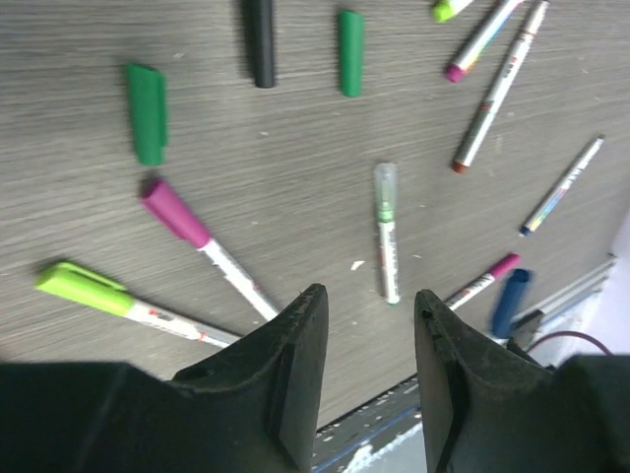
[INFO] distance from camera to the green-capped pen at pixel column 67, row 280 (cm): 19
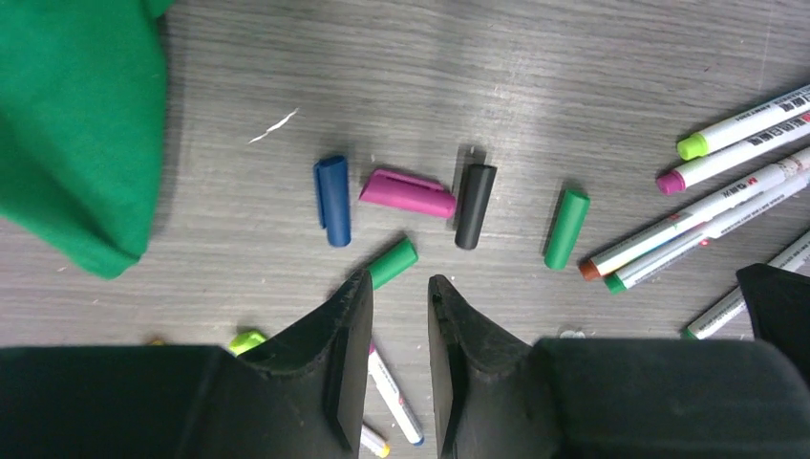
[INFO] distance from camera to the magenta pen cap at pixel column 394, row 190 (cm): 17
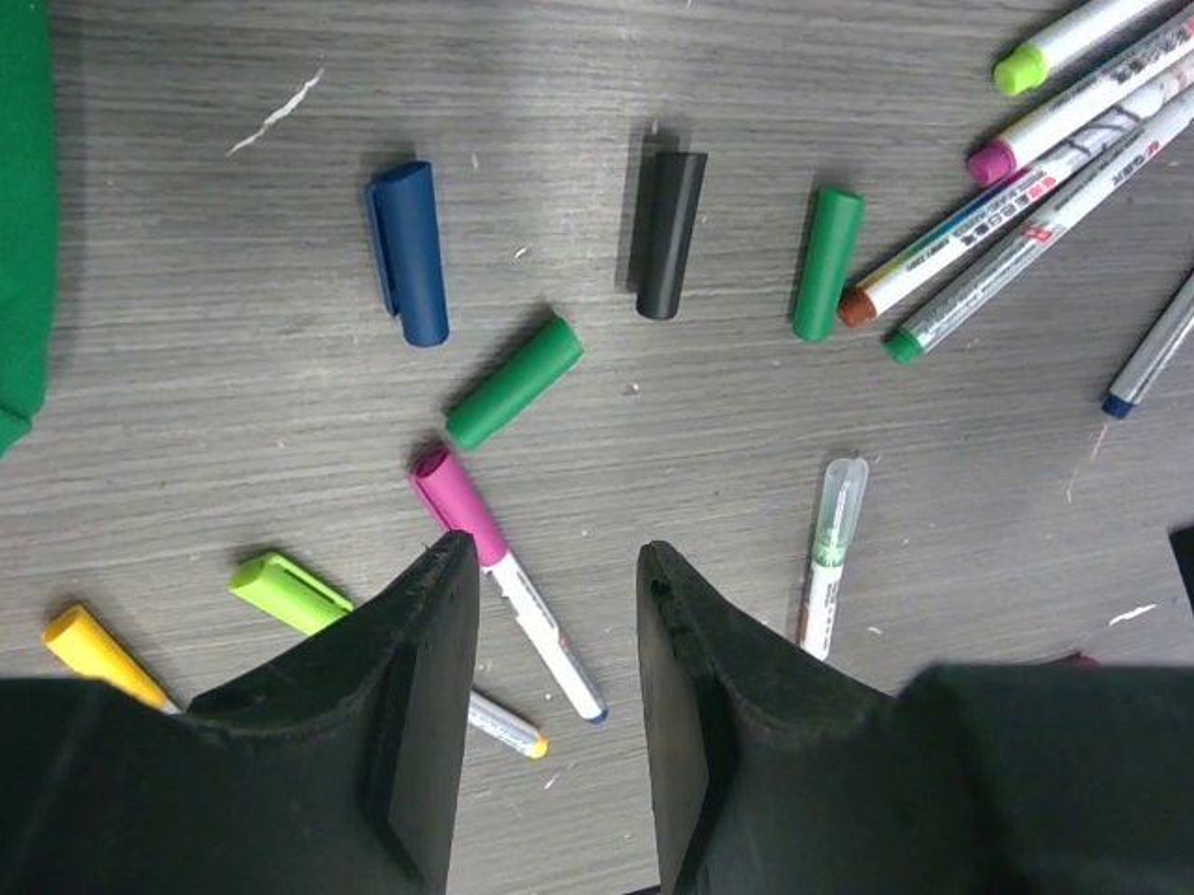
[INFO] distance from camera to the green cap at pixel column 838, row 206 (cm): 20
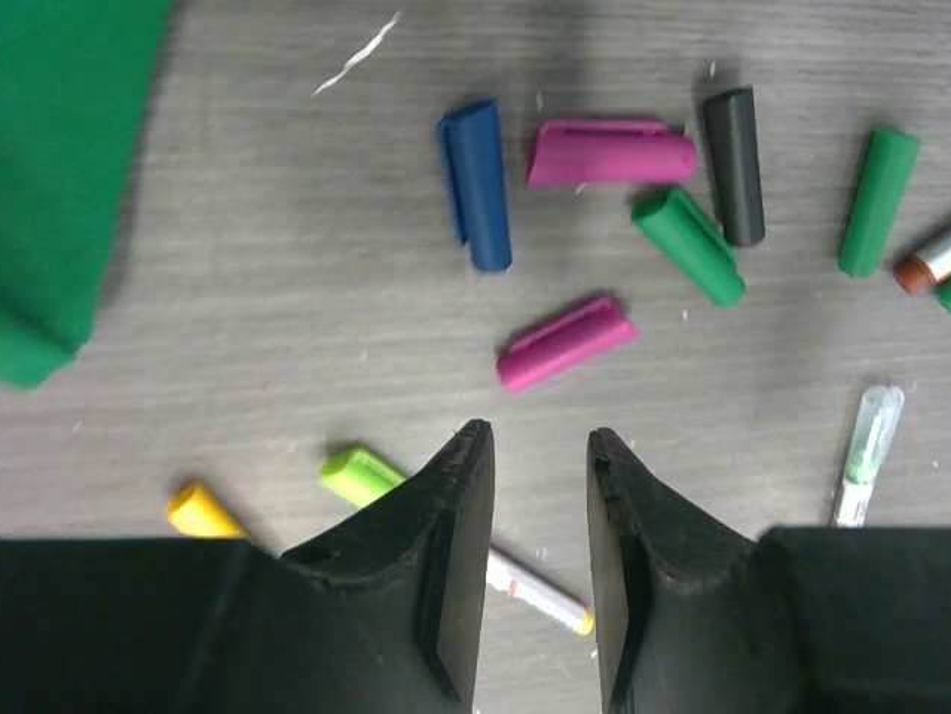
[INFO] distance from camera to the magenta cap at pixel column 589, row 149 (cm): 15
